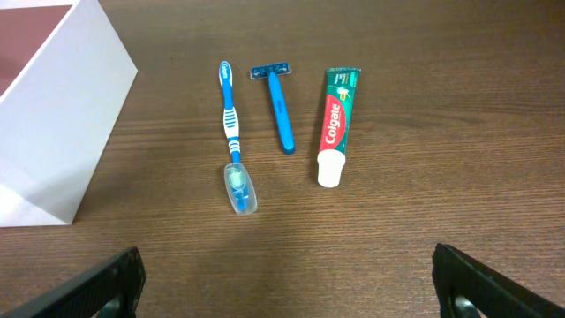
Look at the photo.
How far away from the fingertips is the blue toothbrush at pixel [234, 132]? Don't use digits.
Seventeen centimetres
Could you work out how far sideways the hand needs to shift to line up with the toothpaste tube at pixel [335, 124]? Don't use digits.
Right by four centimetres
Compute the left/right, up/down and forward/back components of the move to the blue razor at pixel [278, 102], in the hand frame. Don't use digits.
Left by zero centimetres, then up by one centimetre, then forward by nineteen centimetres
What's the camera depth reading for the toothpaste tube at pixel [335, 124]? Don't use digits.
Twenty-four centimetres
